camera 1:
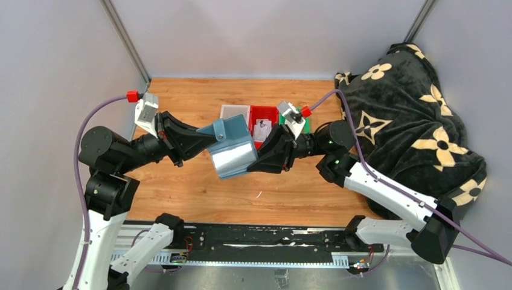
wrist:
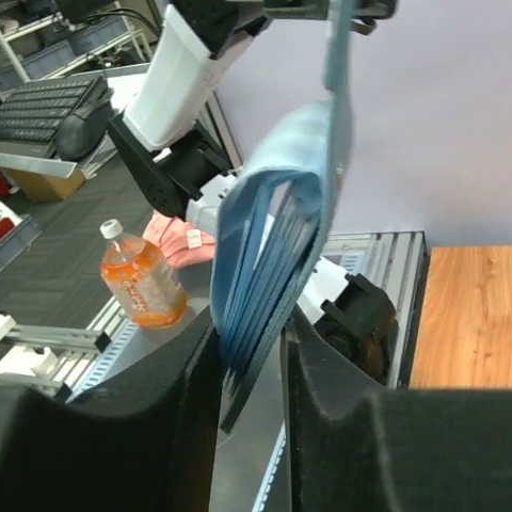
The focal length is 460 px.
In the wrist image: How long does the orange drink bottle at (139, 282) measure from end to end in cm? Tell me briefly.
Somewhere around 20.5 cm.
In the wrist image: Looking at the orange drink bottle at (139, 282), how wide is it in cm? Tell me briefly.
Roughly 10.4 cm.
